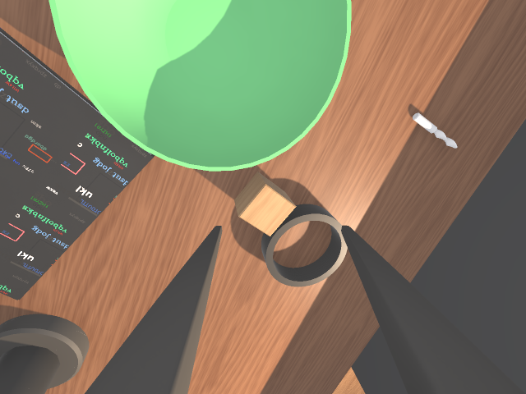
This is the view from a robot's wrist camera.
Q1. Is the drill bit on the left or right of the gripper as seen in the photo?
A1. Right.

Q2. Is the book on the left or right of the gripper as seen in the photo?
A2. Left.

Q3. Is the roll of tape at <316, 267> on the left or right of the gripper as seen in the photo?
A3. Right.

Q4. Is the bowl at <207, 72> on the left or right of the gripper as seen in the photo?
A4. Left.

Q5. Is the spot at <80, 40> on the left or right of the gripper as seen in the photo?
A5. Left.

